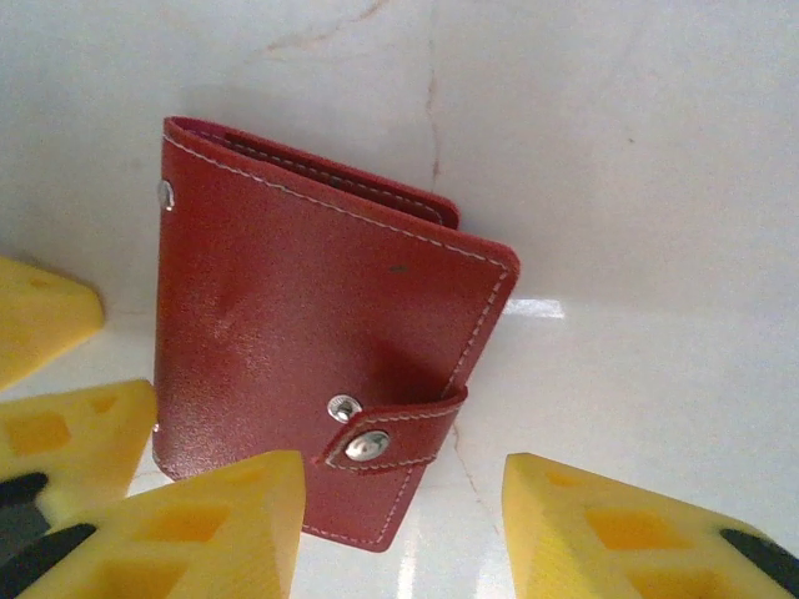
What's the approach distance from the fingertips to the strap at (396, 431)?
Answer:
approximately 1.7 centimetres
